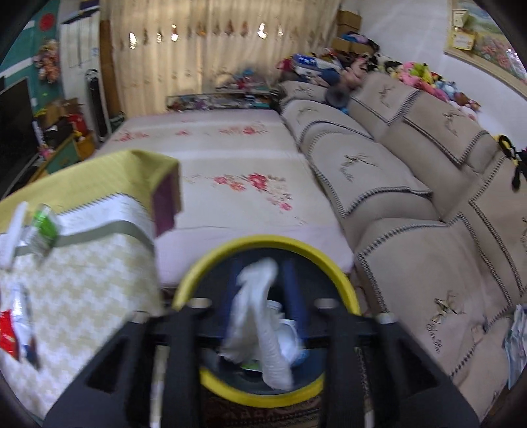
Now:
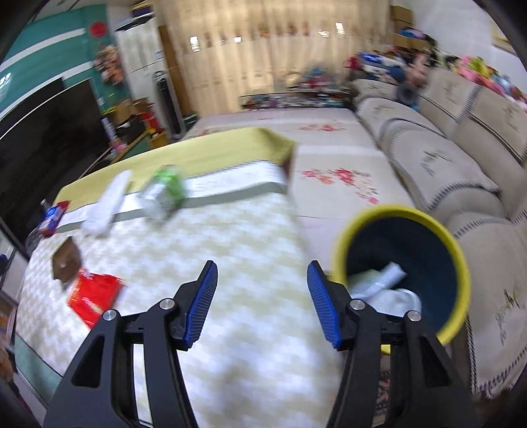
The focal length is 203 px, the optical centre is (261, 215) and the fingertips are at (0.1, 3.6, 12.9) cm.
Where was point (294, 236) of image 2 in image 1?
[125, 283]
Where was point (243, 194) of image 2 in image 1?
[96, 233]
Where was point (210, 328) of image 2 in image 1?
[70, 362]
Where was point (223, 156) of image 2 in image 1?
[93, 187]
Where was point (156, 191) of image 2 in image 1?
[31, 234]
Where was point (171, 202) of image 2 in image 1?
[44, 243]
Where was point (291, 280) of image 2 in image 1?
[117, 328]
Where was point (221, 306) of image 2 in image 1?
[74, 344]
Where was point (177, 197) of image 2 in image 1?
[49, 237]
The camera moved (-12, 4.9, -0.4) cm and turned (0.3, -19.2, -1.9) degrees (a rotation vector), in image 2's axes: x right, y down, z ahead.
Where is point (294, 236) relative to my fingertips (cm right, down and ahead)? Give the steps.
Same point in image 1: (125, 283)
Lens distortion: too large to triangulate
Depth ≈ 22.0 cm
Right of the camera = (x − centre x) × depth / focal length = (294 − 261) × 22.0 / 203 = 3.6 cm
Down from the camera = (y − centre y) × depth / focal length = (236 − 215) × 22.0 / 203 = 2.3 cm
From the fingertips = (right, down, depth) − fingertips = (3.6, 2.3, 22.0) − (0.1, 3.6, 12.9) = (3.5, -1.3, 9.1) cm
Is that point where the fingertips would close? no
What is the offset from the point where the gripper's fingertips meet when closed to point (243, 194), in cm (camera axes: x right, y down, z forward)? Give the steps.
Same point in image 1: (96, 233)
Lens distortion: too large to triangulate
Depth ≈ 27.3 cm
Right of the camera = (x − centre x) × depth / focal length = (243 − 261) × 27.3 / 203 = -2.4 cm
Down from the camera = (y − centre y) × depth / focal length = (194 − 215) × 27.3 / 203 = -2.8 cm
From the fingertips = (right, down, depth) − fingertips = (-2.4, -2.8, 27.3) − (0.1, 3.6, 12.9) = (-2.5, -6.4, 14.4) cm
Is that point where the fingertips would close? no
